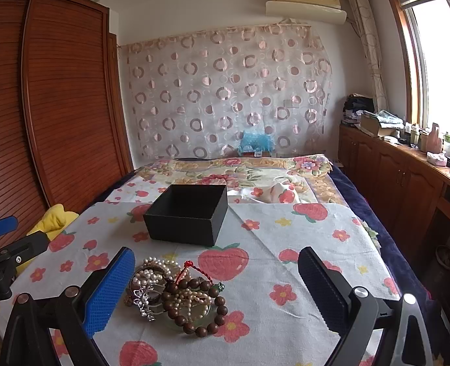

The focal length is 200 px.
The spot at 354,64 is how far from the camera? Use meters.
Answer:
approx. 1.60 m
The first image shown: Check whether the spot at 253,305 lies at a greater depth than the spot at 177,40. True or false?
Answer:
false
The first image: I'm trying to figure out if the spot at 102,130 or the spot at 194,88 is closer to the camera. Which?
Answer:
the spot at 102,130
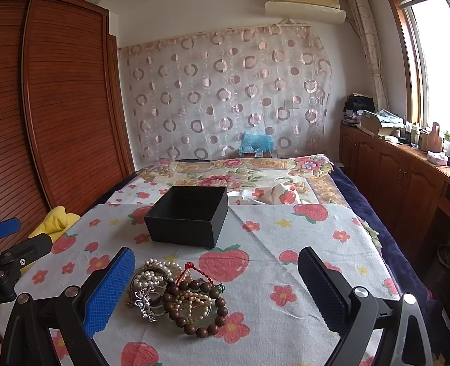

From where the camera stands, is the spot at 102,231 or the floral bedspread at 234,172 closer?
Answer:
the spot at 102,231
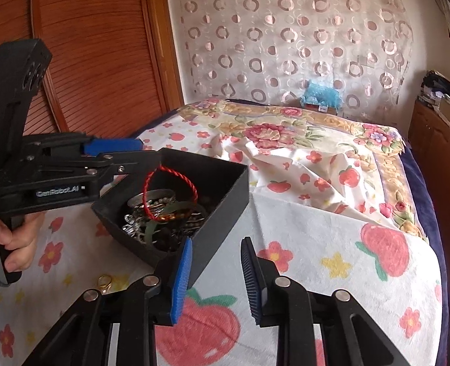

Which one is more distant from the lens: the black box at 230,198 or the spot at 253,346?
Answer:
the black box at 230,198
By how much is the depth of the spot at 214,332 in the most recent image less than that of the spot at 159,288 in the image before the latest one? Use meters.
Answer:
0.10 m
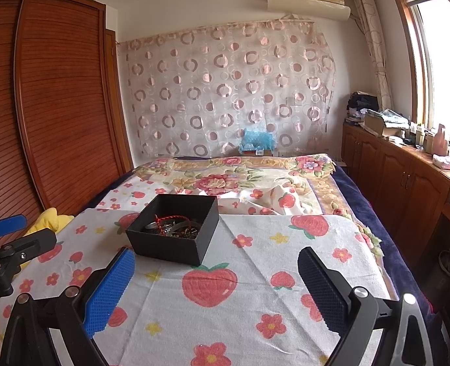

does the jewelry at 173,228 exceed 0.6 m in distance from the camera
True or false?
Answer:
false
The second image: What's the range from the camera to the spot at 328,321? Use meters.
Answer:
approx. 0.06 m
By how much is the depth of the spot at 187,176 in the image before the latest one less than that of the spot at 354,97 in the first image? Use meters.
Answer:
1.36 m
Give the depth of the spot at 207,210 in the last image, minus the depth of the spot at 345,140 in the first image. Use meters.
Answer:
-1.45 m
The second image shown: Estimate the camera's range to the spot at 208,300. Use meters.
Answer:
approx. 0.21 m
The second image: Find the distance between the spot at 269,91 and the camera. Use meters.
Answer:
approx. 1.90 m
